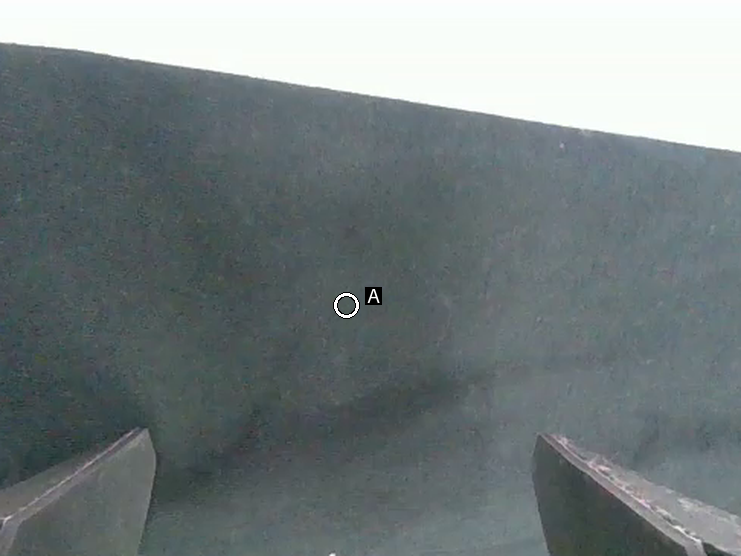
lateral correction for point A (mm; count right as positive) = 2
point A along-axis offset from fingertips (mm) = 28
